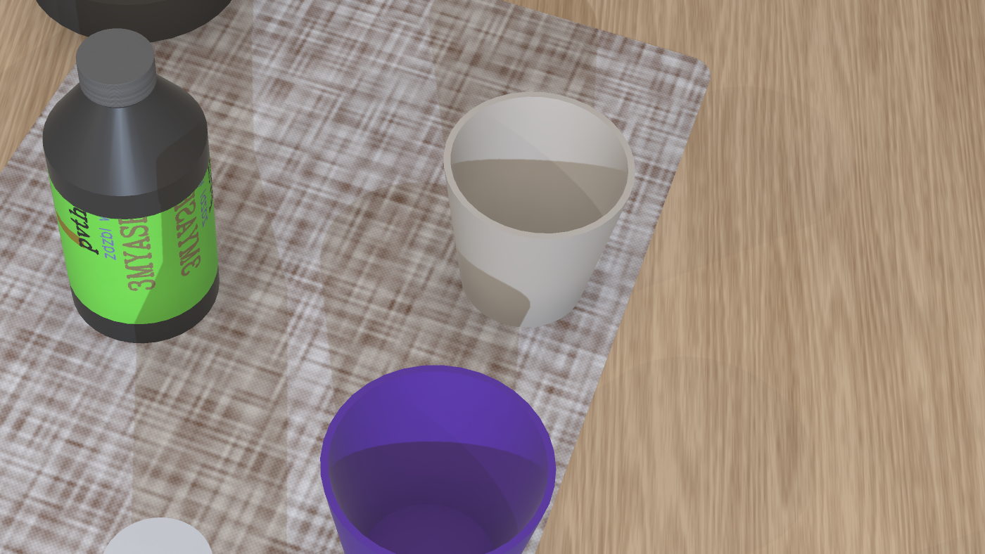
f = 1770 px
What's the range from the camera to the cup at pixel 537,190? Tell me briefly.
From the viewpoint of this photo, the cup at pixel 537,190 is 822 mm away.
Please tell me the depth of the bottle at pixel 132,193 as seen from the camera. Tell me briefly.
In this image, the depth of the bottle at pixel 132,193 is roughly 705 mm.
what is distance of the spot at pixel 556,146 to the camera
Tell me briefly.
Looking through the camera, the spot at pixel 556,146 is about 802 mm away.
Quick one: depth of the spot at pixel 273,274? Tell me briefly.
The spot at pixel 273,274 is at a depth of 816 mm.
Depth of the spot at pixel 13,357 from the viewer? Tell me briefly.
The spot at pixel 13,357 appears at a camera distance of 778 mm.
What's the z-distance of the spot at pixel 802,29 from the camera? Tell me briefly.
In this image, the depth of the spot at pixel 802,29 is roughly 939 mm.
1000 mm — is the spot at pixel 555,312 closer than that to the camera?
yes
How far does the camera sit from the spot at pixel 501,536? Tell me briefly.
The z-distance from the camera to the spot at pixel 501,536 is 725 mm.
